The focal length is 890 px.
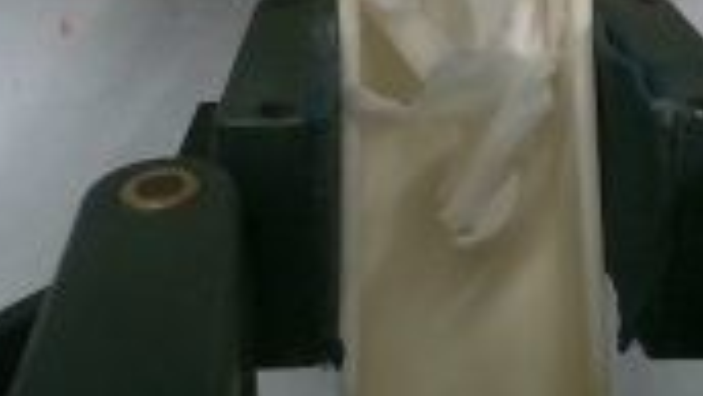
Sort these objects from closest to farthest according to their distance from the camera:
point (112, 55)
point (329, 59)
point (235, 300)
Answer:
point (235, 300), point (329, 59), point (112, 55)

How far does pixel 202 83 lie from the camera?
0.110 meters

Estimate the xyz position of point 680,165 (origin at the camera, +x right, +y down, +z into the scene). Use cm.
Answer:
(2.5, -0.2, 6.5)

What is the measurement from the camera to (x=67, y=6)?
0.364 ft

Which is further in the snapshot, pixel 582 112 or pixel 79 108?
pixel 79 108

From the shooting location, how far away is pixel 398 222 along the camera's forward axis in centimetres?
9.0

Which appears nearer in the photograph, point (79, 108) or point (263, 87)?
point (263, 87)

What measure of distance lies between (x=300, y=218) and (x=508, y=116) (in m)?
0.027

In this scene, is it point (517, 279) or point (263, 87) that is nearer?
point (263, 87)

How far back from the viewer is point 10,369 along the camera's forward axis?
6.0cm

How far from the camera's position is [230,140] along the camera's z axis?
6.5 cm

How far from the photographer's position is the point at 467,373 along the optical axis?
9.3cm

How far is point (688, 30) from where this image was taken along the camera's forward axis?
76mm

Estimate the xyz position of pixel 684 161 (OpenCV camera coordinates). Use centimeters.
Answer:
(2.5, -0.3, 6.5)

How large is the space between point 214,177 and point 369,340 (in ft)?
0.111

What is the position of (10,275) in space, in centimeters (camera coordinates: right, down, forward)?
(-4.2, 0.9, 11.5)

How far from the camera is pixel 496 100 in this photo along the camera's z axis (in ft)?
0.280

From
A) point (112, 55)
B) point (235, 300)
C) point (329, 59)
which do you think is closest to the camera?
point (235, 300)

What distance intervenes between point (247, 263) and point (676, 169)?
3.2 cm

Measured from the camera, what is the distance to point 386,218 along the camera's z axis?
0.090 metres

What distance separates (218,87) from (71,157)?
20mm

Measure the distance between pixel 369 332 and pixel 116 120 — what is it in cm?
4.4
